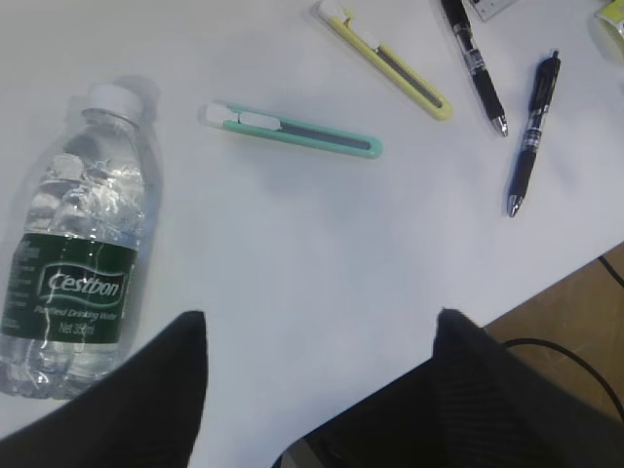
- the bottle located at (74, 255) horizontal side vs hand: left
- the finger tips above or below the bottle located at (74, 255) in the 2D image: below
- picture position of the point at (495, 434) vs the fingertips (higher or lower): lower
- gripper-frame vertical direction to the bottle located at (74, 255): down
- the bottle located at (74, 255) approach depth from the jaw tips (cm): 12.8
